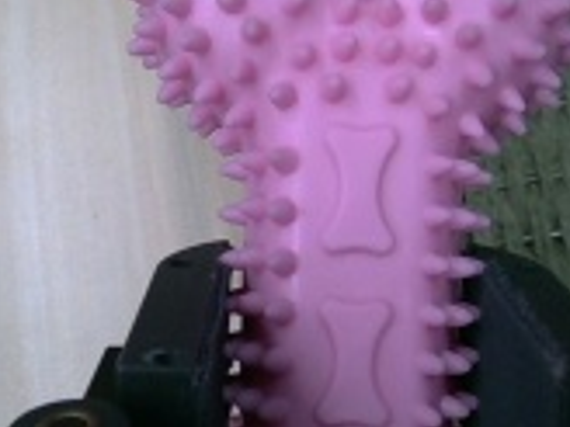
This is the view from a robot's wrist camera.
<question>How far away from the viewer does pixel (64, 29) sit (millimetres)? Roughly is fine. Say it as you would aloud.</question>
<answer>three hundred one millimetres</answer>
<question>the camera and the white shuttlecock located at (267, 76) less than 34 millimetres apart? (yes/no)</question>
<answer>not in frame</answer>
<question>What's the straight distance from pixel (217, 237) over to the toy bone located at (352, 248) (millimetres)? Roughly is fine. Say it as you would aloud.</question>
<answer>two hundred eight millimetres</answer>
